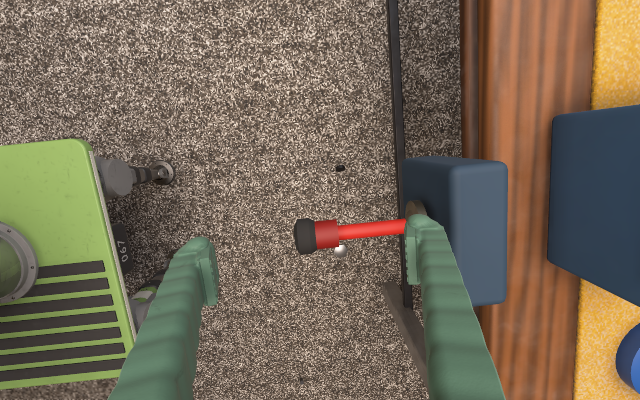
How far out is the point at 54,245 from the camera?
2.210ft

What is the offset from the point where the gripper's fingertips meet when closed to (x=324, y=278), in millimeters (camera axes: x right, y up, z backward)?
(26, -290, -1022)

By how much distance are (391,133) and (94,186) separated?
942mm

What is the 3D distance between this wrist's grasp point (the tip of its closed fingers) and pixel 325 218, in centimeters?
97.6

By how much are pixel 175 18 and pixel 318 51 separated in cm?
51.9

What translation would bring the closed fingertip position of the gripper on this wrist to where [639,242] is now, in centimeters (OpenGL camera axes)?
(31.7, -0.3, -6.0)

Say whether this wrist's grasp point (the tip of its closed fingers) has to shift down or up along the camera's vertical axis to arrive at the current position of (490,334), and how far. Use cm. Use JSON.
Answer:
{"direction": "down", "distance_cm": 16.1}

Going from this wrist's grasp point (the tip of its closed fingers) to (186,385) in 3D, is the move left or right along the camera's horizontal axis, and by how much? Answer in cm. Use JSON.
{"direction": "left", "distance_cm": 4.0}

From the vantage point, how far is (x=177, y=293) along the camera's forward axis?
0.15m

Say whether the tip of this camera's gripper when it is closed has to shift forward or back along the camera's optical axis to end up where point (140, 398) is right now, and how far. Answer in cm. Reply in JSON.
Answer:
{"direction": "back", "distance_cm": 14.7}

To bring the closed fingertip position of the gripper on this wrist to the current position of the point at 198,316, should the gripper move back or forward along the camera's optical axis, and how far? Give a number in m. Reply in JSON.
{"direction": "back", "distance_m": 0.071}

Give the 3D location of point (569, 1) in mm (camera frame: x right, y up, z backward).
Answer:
(301, 239, -360)

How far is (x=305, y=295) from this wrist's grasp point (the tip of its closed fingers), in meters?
1.10

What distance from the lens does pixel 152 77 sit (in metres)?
1.10

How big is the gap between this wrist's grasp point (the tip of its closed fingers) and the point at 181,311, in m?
0.11

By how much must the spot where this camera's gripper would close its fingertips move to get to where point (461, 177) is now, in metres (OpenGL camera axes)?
(0.123, 0.057, -0.014)

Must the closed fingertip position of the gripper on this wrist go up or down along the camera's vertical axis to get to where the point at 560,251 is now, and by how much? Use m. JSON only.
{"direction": "down", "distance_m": 0.028}

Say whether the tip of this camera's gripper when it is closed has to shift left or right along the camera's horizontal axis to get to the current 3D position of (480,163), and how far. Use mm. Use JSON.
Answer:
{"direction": "right", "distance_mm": 140}

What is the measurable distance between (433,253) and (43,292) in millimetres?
894

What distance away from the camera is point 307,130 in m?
1.14
